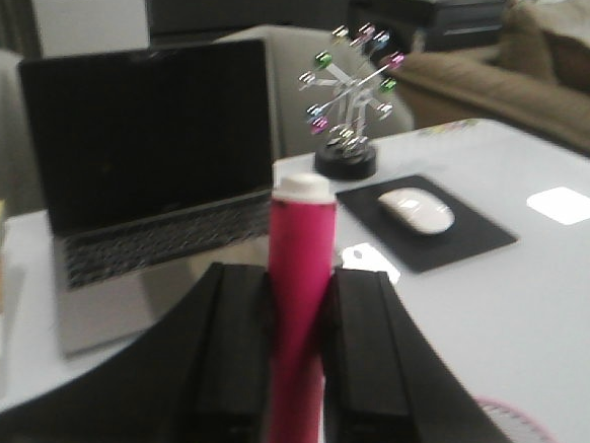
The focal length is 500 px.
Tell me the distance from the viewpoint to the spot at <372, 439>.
About 73 mm from the camera.
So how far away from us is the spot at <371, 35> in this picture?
Looks like 699 mm.
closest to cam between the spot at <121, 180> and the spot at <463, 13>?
The nearer one is the spot at <121, 180>.
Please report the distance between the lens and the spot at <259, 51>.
That's 651 mm.
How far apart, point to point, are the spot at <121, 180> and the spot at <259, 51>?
About 246 mm, straight-line.
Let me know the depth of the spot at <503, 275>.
That's 569 mm.
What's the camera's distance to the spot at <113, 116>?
598 mm from the camera.
